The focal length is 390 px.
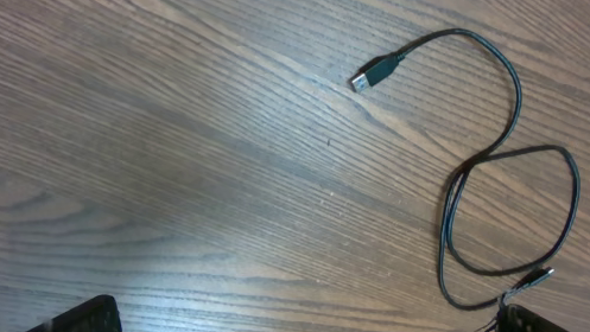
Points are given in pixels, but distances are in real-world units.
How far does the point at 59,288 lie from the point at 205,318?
115 mm

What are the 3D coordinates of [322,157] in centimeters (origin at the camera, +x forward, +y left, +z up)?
(32.5, -2.3, 0.7)

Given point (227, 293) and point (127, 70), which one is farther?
point (227, 293)

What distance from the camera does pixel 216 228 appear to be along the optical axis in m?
0.318

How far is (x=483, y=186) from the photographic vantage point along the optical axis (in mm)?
359

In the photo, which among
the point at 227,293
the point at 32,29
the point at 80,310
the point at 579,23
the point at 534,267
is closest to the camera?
the point at 80,310

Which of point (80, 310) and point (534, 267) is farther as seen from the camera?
point (534, 267)

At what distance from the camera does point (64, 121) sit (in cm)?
28.6

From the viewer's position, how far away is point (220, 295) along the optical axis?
1.075 feet

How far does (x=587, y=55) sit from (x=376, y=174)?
23.8 cm

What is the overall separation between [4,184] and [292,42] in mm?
236

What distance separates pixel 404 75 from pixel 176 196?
213 millimetres

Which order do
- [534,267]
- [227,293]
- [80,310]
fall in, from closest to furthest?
[80,310] → [227,293] → [534,267]

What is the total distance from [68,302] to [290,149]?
0.213 m

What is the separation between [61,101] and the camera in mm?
284

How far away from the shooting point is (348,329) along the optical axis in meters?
0.356

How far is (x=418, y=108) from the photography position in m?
0.335

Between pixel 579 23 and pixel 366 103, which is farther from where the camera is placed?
pixel 579 23

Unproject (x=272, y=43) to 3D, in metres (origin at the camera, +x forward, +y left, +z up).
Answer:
(0.304, 0.017, 0.095)

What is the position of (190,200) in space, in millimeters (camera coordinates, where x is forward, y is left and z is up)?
(311, 83, -28)

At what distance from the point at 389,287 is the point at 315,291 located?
2.88 inches

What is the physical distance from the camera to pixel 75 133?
288mm

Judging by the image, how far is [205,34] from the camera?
0.294 meters
